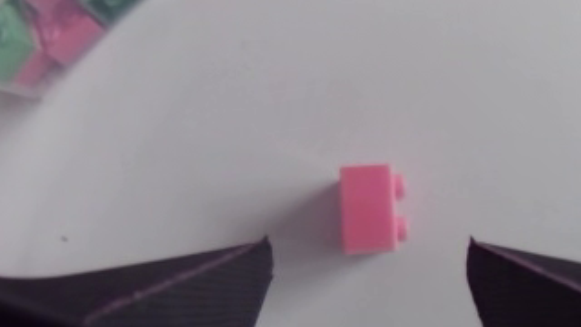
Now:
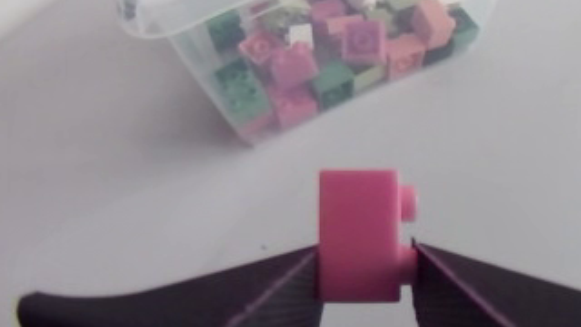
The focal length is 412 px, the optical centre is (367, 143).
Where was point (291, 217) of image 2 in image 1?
[88, 183]
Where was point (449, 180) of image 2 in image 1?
[291, 84]
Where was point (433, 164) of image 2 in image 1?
[264, 62]
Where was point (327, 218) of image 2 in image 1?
moved
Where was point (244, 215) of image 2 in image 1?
[44, 191]
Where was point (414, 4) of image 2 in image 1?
out of view
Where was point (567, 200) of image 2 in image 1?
[499, 89]
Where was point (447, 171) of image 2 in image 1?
[287, 70]
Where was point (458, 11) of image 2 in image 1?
out of view
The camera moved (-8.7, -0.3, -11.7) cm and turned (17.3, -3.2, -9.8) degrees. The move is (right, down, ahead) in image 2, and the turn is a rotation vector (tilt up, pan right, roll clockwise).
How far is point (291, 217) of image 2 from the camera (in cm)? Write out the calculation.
Match in image 1: (88, 183)
Lens distortion: too large to triangulate
Estimated depth ≈ 29.6 cm
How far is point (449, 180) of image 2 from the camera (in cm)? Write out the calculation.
Match in image 1: (291, 84)
Lens distortion: small
Corrected for the turn = (291, 84) rotated by (-17.3, 3.2, 9.8) degrees = (315, 199)
Shift in x = 315 - 449 = -134 px
Pixels from centre = 315 - 367 = -52 px
Depth = (focal length × move right - pixels from centre × move ahead) / shift = (412 × (-8.7) - (-52) × (-11.7)) / (-134) = (-3584.4 - 608.4) / (-134) = -4192.8 / (-134) = 31.3 cm
